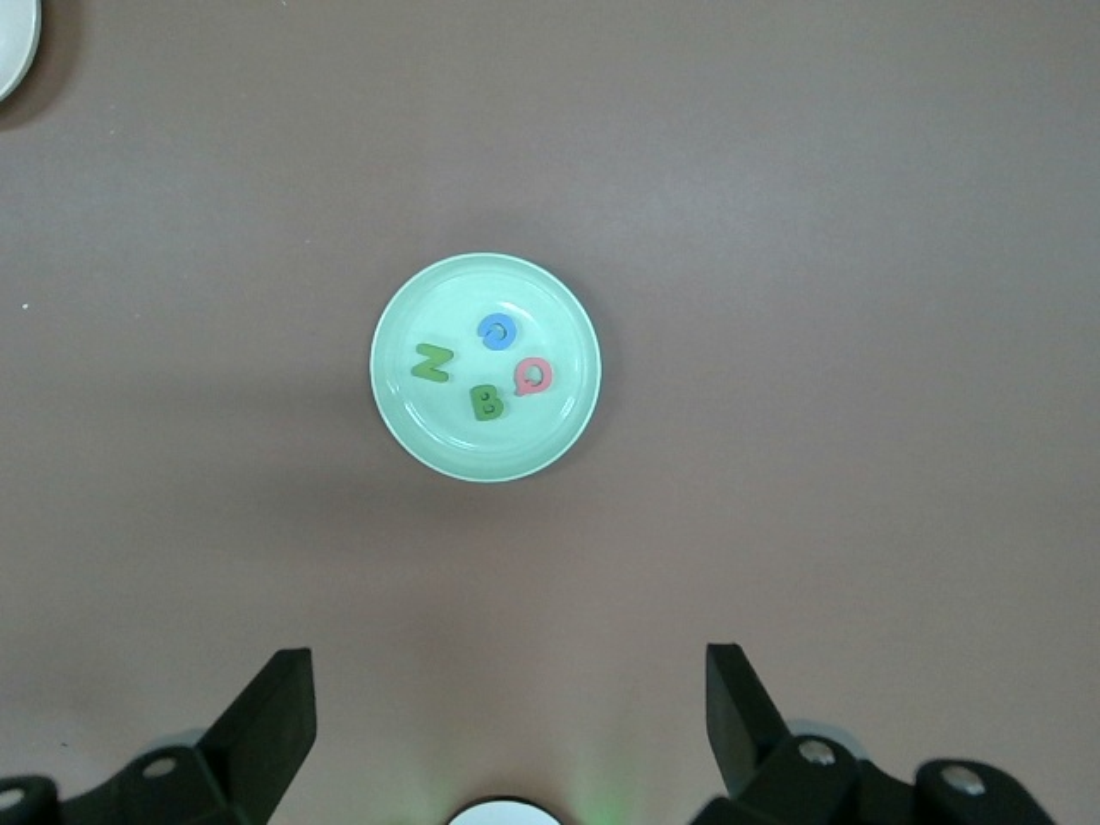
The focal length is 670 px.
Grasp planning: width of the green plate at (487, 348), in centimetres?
~19.7 cm.
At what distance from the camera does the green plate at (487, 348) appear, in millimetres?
~590 mm.
